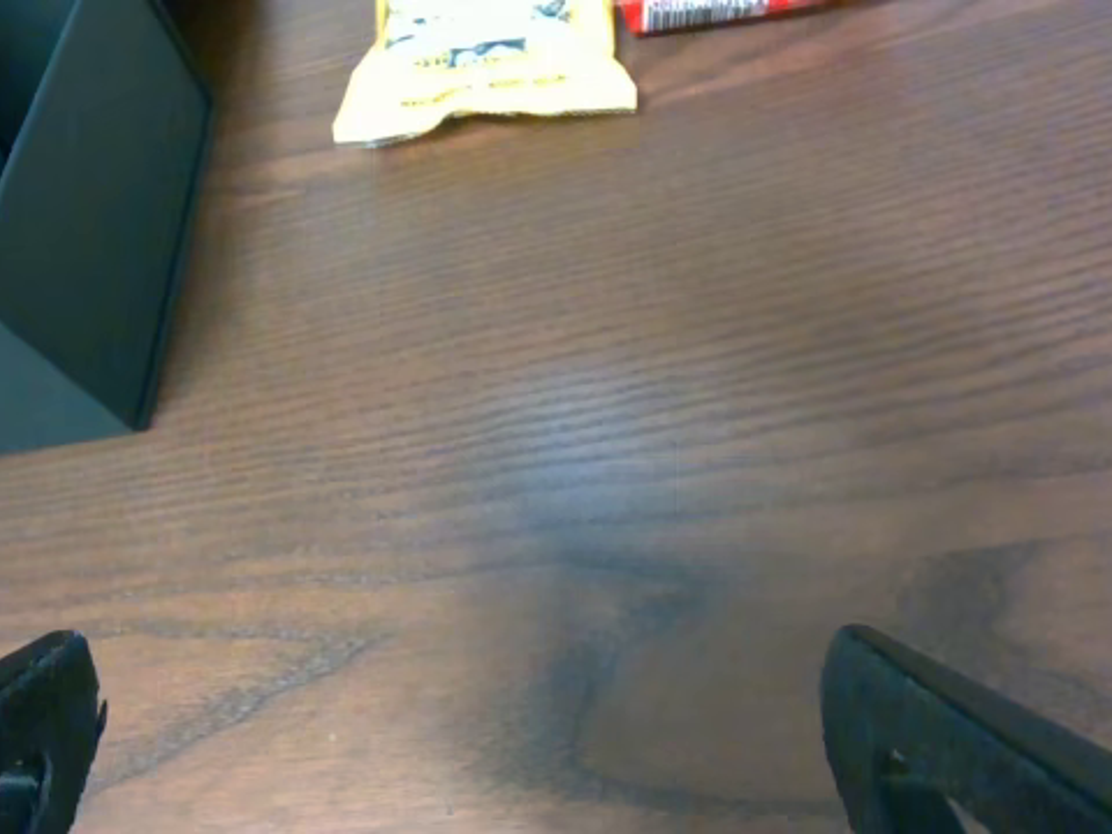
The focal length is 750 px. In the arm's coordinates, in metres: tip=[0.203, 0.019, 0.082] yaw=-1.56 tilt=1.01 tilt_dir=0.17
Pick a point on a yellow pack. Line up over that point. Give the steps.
Yellow pack: at (471, 56)
Where the gripper would land: (550, 778)
Error right in the image ≈ -0.008 m
Error up in the image ≈ 0.237 m
Image right, in the arm's axes = (cos(yaw), sin(yaw)) = (cos(-1.56), sin(-1.56)) = (0.011, -1.000)
Image up, in the arm's axes = (-sin(yaw), cos(yaw)) = (1.000, 0.011)
Move = error right · image right + error up · image up = -0.008 · (0.011, -1.000) + 0.237 · (1.000, 0.011) = (0.237, 0.011) m
Target = tip + move = (0.203, 0.019) + (0.237, 0.011) = (0.440, 0.030) m
Length of the move = √(0.237² + 0.011²) = 0.237 m
Already lined up (within 0.02 m)? 0.237 ≥ 0.02, so no
